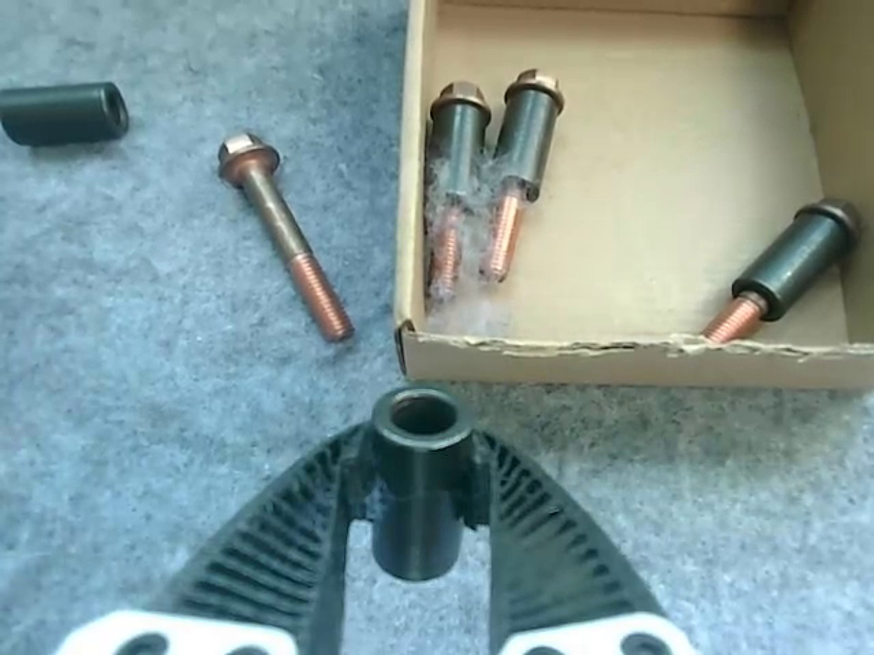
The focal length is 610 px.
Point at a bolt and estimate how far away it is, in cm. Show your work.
Pixel: (247, 160)
Edge pixels: (231, 136), (353, 327)
Size in pixels = sqrt((353 - 231)**2 + (327 - 136)**2) = 227 px
Physical size ~ 7.3 cm
Distance = focal length * physical size / size in pixels = 610 * 7.3 / 227 = 19.6 cm
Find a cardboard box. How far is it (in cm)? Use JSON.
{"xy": [717, 115], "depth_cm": 22.9}
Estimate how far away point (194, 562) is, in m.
0.085
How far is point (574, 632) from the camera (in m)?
0.076
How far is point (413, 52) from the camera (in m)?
0.168
